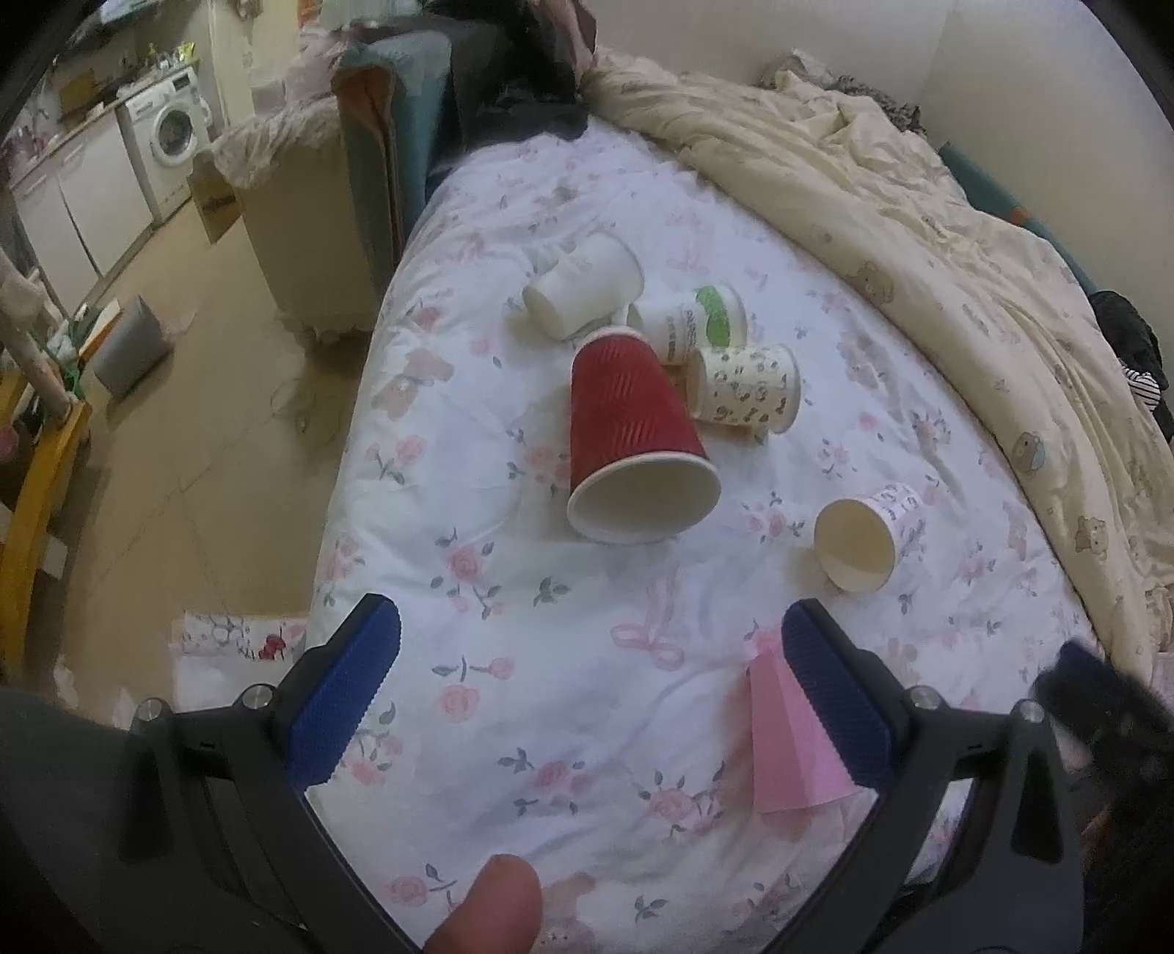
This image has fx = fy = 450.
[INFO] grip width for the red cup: 7.3 cm
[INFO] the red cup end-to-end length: 13.2 cm
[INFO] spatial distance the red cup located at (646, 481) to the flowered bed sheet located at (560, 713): 13.5 cm
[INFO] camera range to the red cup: 24.2 cm
